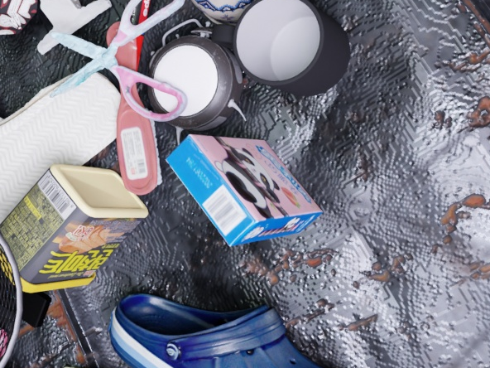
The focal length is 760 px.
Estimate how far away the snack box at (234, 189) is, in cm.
63.5
